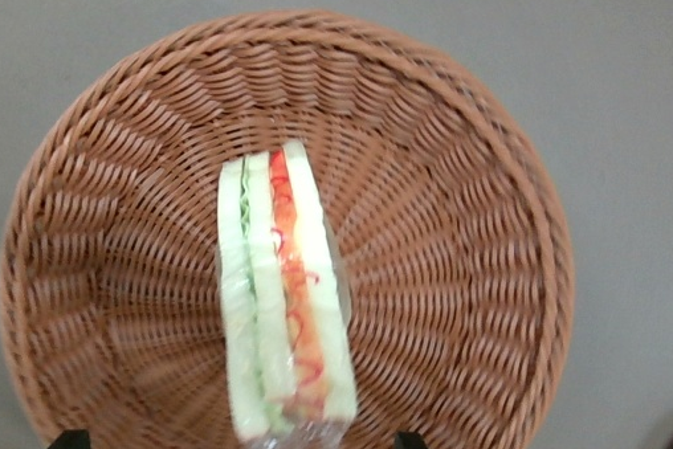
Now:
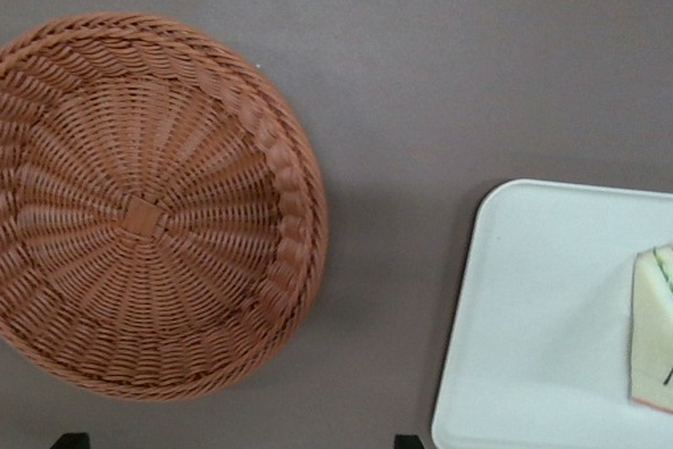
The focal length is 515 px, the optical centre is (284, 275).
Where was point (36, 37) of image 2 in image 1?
[284, 23]
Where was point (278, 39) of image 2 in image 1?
[538, 152]
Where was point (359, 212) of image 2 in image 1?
hidden
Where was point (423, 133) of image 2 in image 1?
[653, 323]
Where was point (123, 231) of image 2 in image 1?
hidden
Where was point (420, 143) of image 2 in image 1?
[645, 334]
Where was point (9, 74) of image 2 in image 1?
[220, 53]
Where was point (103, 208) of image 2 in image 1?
hidden
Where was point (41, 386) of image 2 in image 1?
out of view
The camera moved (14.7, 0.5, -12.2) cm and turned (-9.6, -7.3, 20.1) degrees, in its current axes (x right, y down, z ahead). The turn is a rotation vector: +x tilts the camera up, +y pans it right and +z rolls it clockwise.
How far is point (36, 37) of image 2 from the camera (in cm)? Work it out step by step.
Same point in image 1: (284, 23)
Lens distortion: small
Without the rotation = (284, 23) rotated by (9.6, 7.3, -20.1) degrees = (240, -86)
Parallax in x = 240 - 36 = 204 px
Pixels from centre = 240 - 284 = -44 px
Depth = (focal length * move right - pixels from centre * move ahead) / parallax = (515 * 14.7 - (-44) * (-12.2)) / 204 = (7570.5 - 536.8) / 204 = 7033.7 / 204 = 34.5 cm
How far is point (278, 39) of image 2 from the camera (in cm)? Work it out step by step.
Same point in image 1: (538, 152)
Lens distortion: small
Without the rotation = (538, 152) rotated by (9.6, 7.3, -20.1) degrees = (563, -62)
Parallax in x = 563 - 278 = 285 px
Pixels from centre = 563 - 284 = 279 px
Depth = (focal length * move right - pixels from centre * move ahead) / parallax = (515 * 14.7 - 279 * (-12.2)) / 285 = (7570.5 - (-3403.8)) / 285 = 10974.3 / 285 = 38.5 cm
